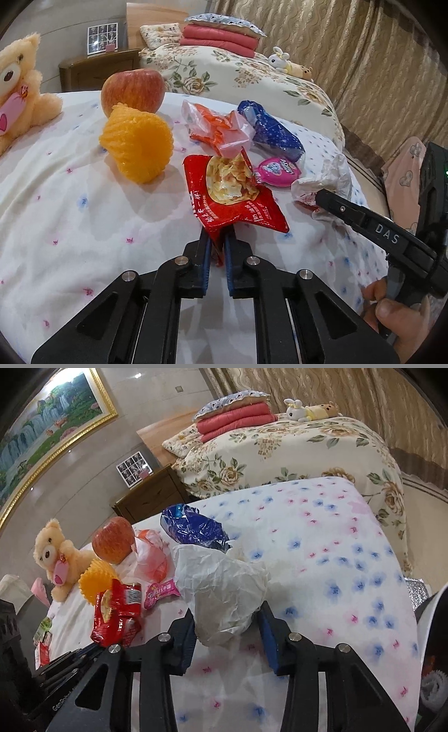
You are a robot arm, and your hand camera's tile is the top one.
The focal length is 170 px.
The red snack wrapper at pixel (235, 201) sits 11.2 cm from the camera.
The direct distance between the red snack wrapper at pixel (235, 201) and the surface at (153, 59) works out to 122.0 cm.
Between the surface at (255, 178) and the surface at (153, 59), the one more in the foreground is the surface at (255, 178).
